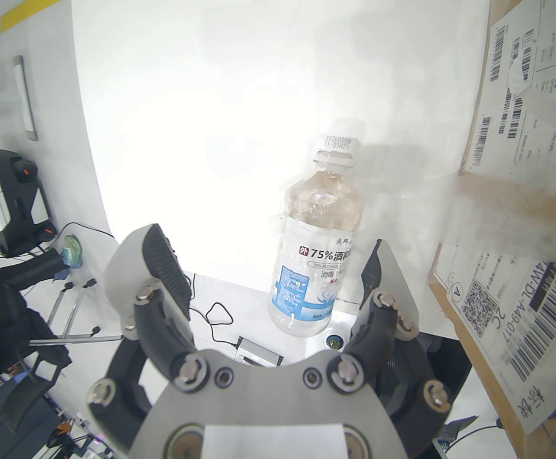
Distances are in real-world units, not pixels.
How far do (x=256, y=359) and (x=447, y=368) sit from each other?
2.920 ft

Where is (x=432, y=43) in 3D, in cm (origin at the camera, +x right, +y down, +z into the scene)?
(11.9, -13.8, 13.7)

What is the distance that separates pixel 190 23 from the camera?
18.0 cm

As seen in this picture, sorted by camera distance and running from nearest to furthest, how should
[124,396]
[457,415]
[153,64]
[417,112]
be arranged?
1. [124,396]
2. [417,112]
3. [153,64]
4. [457,415]

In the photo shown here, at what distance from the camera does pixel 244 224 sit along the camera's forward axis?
24.4cm

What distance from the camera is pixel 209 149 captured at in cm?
22.2

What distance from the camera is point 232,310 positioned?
1147mm

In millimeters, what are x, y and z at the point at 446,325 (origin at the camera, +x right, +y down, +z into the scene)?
(191, 103, 214)

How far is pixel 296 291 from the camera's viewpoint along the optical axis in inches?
6.98

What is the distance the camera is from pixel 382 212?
193mm

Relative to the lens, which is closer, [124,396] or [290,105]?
[124,396]

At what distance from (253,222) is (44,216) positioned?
1.969 m

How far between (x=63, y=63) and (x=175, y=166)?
4.627ft

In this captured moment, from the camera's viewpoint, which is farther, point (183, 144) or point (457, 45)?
point (183, 144)

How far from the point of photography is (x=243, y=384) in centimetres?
5.6

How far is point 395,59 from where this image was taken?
0.486 ft

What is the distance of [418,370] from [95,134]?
15.27 inches

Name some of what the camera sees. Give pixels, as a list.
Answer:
- clear bottle [316, 253]
